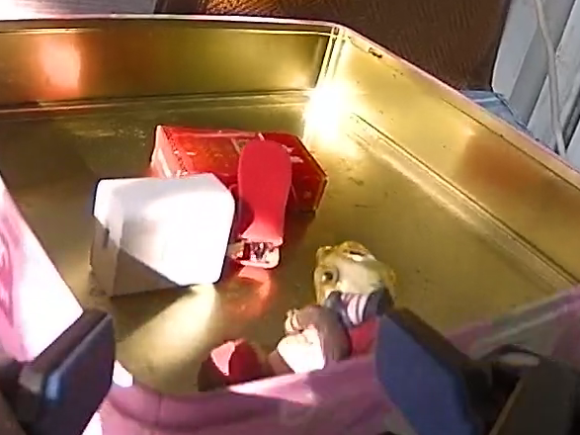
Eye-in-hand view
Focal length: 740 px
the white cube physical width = 6.4 centimeters
